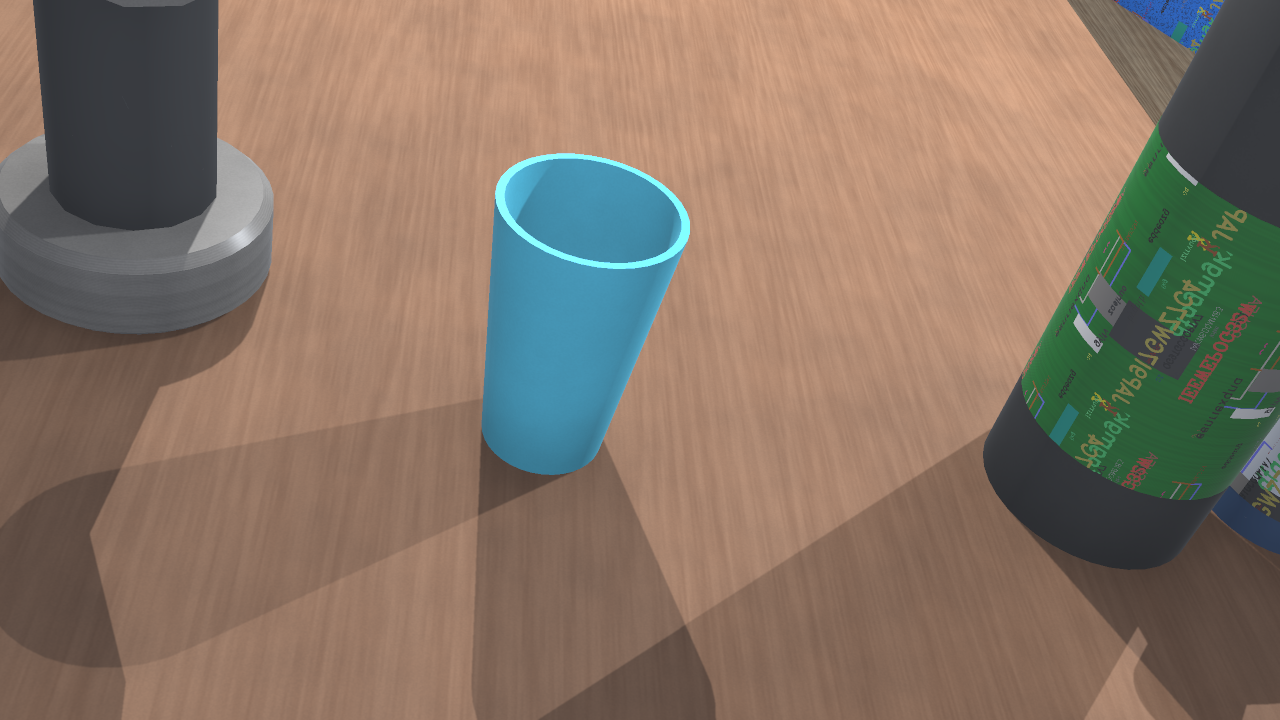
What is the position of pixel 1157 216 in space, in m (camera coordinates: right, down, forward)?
(0.173, -0.048, 0.426)

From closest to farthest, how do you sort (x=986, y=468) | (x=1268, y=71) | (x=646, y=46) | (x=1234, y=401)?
(x=1268, y=71)
(x=1234, y=401)
(x=986, y=468)
(x=646, y=46)

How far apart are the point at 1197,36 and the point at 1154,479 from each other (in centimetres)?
343.7

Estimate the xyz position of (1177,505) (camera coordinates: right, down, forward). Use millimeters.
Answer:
(199, 54, 472)

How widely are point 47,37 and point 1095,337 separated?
1.227 feet

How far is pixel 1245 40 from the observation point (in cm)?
39.0

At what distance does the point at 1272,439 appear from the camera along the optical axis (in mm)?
505

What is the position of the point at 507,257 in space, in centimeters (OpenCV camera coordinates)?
(-4.2, -3.3, 40.8)

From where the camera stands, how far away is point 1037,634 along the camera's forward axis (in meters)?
0.46

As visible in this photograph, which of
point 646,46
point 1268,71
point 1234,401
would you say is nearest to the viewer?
point 1268,71

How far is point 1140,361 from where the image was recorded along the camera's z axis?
1.452ft

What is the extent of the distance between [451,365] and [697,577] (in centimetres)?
13.1

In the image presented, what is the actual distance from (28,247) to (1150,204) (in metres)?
0.39

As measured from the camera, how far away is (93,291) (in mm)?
454

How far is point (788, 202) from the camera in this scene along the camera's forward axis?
0.65 metres

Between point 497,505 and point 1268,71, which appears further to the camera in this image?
point 497,505

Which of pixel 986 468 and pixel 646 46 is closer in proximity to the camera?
pixel 986 468

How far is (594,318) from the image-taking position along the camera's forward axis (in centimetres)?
40.9

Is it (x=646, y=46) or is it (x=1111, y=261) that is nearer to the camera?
(x=1111, y=261)

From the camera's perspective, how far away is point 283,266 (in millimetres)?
522

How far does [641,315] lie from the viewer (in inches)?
16.49

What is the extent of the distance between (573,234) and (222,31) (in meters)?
0.30
